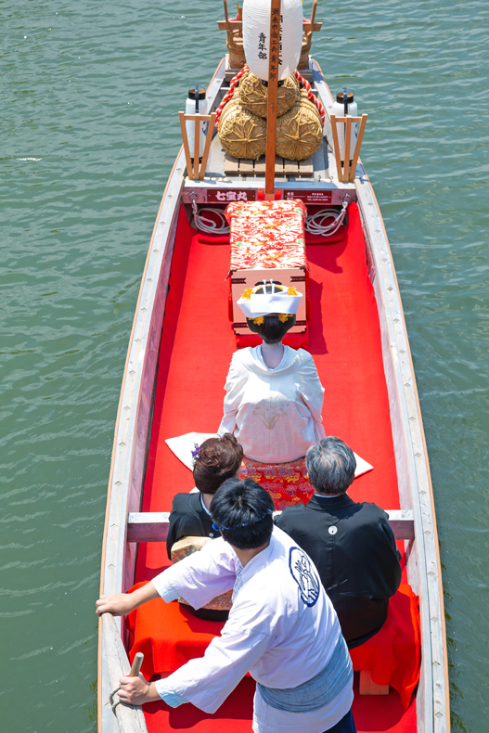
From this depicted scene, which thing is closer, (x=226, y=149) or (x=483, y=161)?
(x=226, y=149)

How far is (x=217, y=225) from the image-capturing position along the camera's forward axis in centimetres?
793

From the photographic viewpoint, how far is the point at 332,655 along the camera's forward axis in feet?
8.40

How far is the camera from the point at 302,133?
789 cm

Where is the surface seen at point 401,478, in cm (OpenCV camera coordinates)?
(103, 74, 474)

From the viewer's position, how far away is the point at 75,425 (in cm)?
693

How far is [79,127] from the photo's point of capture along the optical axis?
1185cm

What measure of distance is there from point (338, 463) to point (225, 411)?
1.41m

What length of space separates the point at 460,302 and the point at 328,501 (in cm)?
563

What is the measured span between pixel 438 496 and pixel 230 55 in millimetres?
6828

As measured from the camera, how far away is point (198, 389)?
236 inches

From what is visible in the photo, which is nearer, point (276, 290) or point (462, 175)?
point (276, 290)

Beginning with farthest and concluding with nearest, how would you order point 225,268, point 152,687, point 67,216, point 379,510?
point 67,216 → point 225,268 → point 379,510 → point 152,687

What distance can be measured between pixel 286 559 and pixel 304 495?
81.3 inches

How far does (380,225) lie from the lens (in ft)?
22.6

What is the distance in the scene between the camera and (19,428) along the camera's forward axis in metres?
6.91

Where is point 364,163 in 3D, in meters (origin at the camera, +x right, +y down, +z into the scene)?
(1.78, -3.01, 10.79)

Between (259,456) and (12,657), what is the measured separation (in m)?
2.43

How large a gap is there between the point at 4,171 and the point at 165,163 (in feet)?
7.77

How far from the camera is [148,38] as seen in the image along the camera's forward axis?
14.7m

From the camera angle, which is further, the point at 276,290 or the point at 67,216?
the point at 67,216

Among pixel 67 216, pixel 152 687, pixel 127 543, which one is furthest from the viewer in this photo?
pixel 67 216

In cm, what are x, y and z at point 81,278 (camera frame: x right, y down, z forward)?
(-195, -105, 872)
